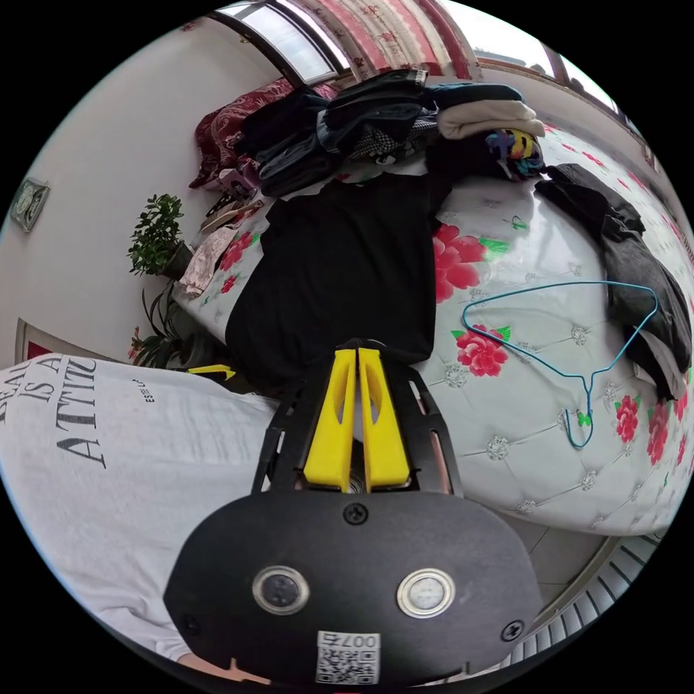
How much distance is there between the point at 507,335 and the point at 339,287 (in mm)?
313

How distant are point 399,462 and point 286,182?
0.99 meters

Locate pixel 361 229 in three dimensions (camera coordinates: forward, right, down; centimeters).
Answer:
(42.6, 3.4, -26.9)

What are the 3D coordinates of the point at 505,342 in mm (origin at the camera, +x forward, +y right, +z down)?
(246, 231, -9)

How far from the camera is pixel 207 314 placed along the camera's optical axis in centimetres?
63.0

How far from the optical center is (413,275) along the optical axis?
1.125 ft

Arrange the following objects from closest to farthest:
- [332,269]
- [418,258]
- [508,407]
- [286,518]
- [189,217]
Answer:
[286,518] < [508,407] < [418,258] < [332,269] < [189,217]

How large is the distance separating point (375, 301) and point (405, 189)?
314 mm

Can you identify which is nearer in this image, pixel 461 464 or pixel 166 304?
pixel 461 464

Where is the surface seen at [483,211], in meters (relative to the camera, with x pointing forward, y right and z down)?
(0.333, 0.296, -0.299)

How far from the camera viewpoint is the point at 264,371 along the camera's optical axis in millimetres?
411

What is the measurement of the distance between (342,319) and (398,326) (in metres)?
0.10

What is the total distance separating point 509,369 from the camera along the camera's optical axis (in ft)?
0.78

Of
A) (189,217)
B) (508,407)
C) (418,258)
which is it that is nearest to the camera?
(508,407)

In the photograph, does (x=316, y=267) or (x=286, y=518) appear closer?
(x=286, y=518)

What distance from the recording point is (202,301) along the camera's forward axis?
0.69 metres

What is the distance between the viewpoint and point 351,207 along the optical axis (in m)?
0.47

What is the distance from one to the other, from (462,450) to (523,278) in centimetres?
29.7

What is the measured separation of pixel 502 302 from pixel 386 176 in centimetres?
46.2

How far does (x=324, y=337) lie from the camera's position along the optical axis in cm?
37.8

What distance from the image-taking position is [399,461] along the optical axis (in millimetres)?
61

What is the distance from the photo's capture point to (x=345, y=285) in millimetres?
397

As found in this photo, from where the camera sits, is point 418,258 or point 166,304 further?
point 166,304
